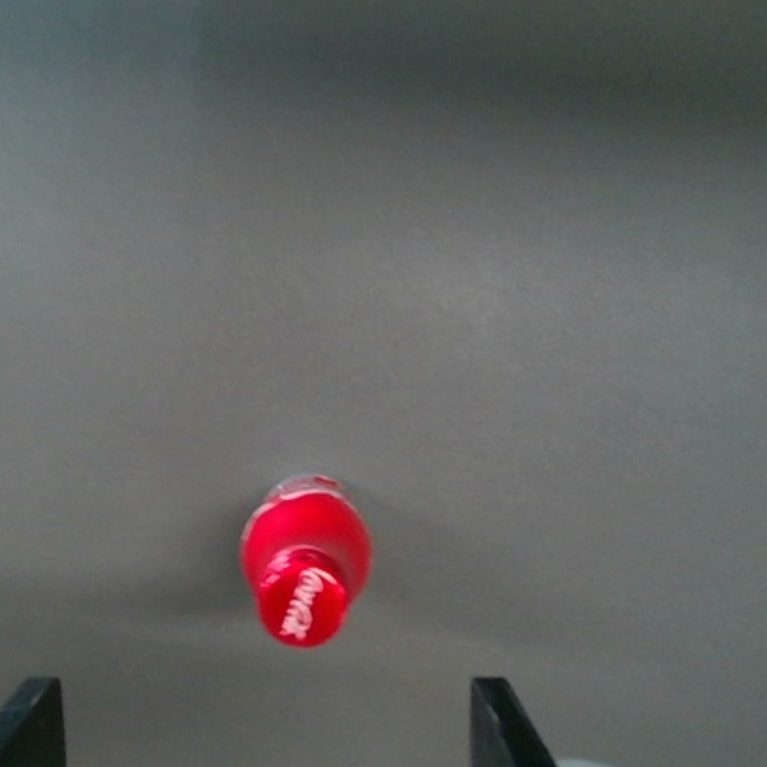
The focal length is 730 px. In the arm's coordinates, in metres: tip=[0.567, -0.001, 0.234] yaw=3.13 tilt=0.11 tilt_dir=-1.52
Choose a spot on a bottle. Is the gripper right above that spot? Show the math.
Bottle: pixel (292, 585)
Going straight down, the gripper lands at: (274, 621)
Gap right in the image ~ 0.005 m
Gap up in the image ~ 0.011 m
Image right, in the arm's axes = (cos(yaw), sin(yaw)) = (cos(3.13), sin(3.13)) = (-1.000, 0.012)
Image up, in the arm's axes = (-sin(yaw), cos(yaw)) = (-0.012, -1.000)
Move = gap right * image right + gap up * image up = 0.005 * (-1.000, 0.012) + 0.011 * (-0.012, -1.000) = (-0.005, -0.011) m
Goal = tip + move = (0.567, -0.001) + (-0.005, -0.011) = (0.562, -0.012) m
Length of the move = sqrt((-0.005)**2 + (-0.011)**2) = 0.012 m
Lined up (within 0.02 m)? 0.012 < 0.02, so yes
